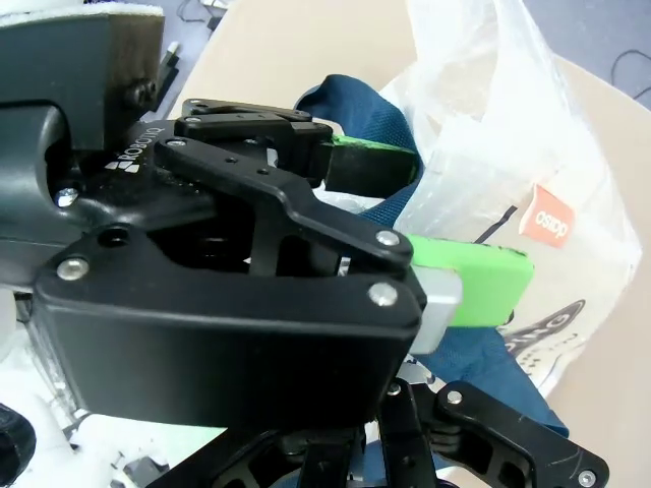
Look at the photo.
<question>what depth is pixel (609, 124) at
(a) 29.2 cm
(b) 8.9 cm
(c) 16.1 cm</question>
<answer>a</answer>
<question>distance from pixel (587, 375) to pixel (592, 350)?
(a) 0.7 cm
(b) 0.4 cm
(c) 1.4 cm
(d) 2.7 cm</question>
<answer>d</answer>
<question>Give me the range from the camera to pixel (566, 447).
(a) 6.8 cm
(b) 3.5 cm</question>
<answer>a</answer>
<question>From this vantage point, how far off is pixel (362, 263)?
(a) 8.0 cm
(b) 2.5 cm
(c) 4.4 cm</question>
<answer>a</answer>
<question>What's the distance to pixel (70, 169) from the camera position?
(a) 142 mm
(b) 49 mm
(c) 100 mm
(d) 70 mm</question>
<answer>d</answer>
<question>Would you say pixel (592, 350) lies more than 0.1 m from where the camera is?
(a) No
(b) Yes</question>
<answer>b</answer>
